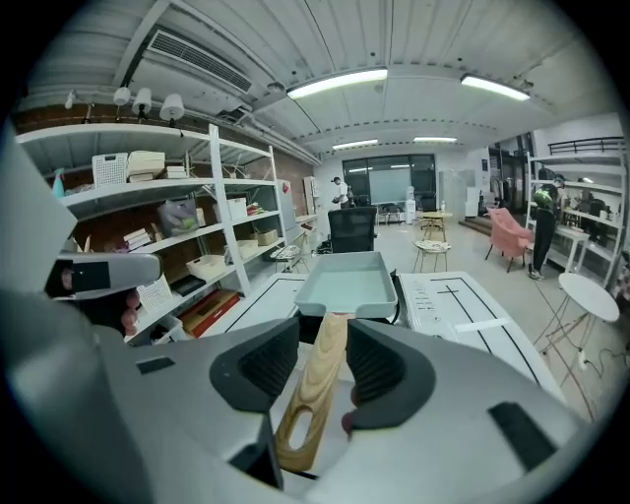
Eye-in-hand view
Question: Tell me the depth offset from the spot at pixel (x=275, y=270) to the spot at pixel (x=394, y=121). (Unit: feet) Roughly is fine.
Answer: 2

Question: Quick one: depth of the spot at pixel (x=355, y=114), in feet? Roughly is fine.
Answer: 8

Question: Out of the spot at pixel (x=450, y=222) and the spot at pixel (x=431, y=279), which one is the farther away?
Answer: spot at pixel (x=450, y=222)

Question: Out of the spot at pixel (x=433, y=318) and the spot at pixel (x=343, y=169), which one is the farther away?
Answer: spot at pixel (x=343, y=169)

